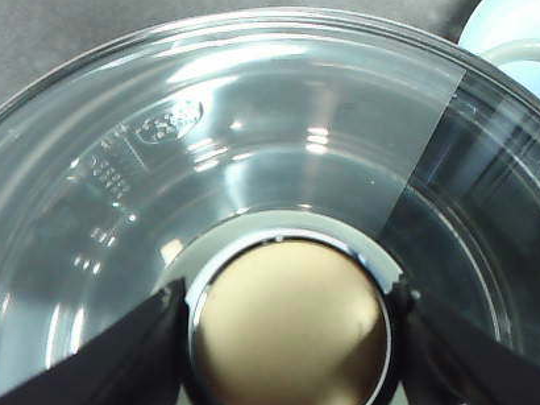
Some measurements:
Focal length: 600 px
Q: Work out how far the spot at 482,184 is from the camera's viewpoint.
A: ~18.6 centimeters
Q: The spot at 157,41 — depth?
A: ~17.8 centimeters
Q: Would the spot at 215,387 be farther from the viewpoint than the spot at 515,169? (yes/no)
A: no
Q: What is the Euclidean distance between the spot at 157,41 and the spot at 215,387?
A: ~10.9 centimeters
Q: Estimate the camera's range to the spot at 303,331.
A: ~11.1 centimeters
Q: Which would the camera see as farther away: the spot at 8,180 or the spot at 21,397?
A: the spot at 8,180
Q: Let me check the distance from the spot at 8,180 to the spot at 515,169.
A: ~15.1 centimeters
